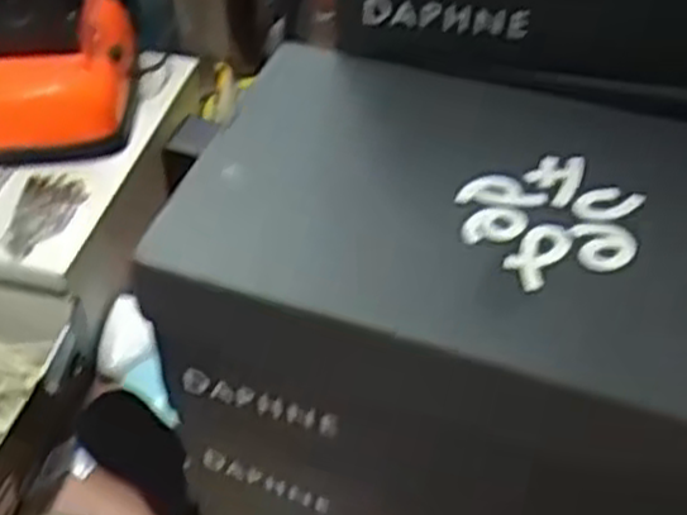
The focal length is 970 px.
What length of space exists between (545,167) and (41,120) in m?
0.54

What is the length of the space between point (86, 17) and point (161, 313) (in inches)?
18.87

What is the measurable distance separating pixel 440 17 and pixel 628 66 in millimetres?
86

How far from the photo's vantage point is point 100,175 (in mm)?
789

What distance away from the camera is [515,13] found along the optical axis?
44.5 centimetres

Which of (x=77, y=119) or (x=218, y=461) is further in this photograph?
(x=77, y=119)

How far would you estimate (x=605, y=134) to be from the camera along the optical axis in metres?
0.43

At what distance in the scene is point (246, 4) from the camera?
40.16 inches

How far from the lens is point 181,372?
0.43 metres

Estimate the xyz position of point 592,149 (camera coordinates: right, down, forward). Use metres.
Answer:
(0.103, -0.045, 0.422)

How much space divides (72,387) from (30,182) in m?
0.18

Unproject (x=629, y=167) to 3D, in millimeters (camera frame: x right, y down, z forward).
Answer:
(115, -36, 411)

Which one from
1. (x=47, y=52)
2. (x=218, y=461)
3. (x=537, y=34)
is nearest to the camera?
(x=537, y=34)

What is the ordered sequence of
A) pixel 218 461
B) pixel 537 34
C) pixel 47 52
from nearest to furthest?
1. pixel 537 34
2. pixel 218 461
3. pixel 47 52

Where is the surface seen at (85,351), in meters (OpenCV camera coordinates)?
(-0.206, 0.075, 0.753)

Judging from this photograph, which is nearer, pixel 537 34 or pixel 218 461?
pixel 537 34

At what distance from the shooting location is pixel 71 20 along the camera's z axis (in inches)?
29.97

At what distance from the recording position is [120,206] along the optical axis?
0.79 meters

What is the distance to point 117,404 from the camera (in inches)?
29.55

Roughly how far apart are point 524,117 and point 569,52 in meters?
0.04

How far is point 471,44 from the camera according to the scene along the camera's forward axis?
462mm

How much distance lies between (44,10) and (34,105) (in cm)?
9.2
